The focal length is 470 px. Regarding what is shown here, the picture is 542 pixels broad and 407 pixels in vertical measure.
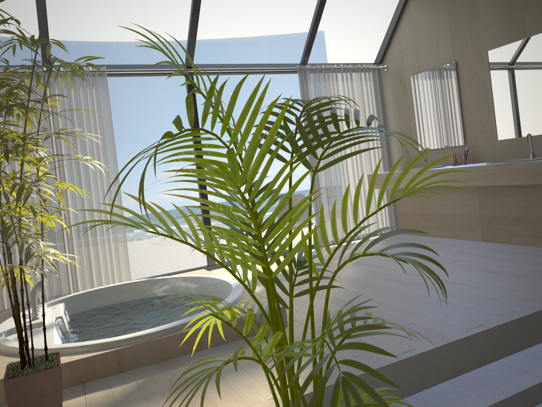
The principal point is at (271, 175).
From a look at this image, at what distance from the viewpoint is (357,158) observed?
5639mm

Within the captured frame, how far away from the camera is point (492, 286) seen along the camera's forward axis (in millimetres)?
3119

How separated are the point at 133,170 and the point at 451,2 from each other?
11.6 m

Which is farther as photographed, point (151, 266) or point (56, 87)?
point (151, 266)

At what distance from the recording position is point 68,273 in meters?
4.19

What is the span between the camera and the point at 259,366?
2.27 metres

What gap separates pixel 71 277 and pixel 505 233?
13.2 feet

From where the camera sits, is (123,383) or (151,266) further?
(151,266)

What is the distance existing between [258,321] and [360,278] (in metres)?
1.31

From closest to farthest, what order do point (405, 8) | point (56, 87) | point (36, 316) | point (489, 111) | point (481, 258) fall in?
point (36, 316) → point (481, 258) → point (56, 87) → point (489, 111) → point (405, 8)

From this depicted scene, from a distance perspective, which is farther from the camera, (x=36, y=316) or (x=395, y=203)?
(x=395, y=203)

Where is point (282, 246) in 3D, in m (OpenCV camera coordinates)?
(0.03, 0.16, 1.06)

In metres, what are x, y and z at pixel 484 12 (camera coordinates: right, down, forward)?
(2.05, -1.56, 4.51)

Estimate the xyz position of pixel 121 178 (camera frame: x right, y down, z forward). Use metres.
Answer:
(-4.61, 0.09, 14.43)

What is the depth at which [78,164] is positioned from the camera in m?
4.27

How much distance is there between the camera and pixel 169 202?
1494 cm

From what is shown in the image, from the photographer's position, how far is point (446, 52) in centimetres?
496

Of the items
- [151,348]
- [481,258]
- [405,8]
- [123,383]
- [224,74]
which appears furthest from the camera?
[405,8]

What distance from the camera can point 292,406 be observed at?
84 cm

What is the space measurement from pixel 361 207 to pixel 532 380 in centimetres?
346

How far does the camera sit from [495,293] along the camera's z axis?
2967mm

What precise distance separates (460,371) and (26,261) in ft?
6.67

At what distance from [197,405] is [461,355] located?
130cm
